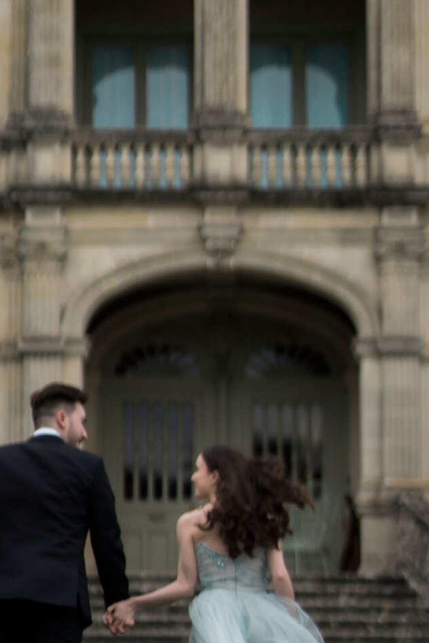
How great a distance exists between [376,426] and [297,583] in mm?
2304

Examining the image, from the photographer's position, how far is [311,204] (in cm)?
1889

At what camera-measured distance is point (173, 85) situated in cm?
2110

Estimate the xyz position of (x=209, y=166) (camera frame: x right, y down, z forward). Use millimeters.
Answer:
(-55, -1795, 18717)

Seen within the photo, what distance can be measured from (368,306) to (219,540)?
11.8 meters

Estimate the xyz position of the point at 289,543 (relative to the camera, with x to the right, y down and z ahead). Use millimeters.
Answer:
(950, 2812, 20544)

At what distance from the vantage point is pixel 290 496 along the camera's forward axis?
696 centimetres

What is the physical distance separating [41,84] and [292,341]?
4.85 m

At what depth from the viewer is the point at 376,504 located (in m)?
18.3

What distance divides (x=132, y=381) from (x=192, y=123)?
373cm

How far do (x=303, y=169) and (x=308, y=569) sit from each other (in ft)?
17.2

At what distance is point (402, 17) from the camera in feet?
62.9

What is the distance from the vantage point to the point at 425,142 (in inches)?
756

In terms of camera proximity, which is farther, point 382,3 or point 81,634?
point 382,3

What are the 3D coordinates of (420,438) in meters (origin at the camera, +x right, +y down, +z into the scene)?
(2.35, 1.34, 18.50)

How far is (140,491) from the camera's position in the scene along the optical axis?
2080 cm

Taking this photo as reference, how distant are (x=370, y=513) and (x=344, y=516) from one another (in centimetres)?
234

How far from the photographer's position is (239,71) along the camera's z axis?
19.0m

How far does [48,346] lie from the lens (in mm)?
18468

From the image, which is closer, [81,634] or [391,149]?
[81,634]

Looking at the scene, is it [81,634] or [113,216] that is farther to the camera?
[113,216]
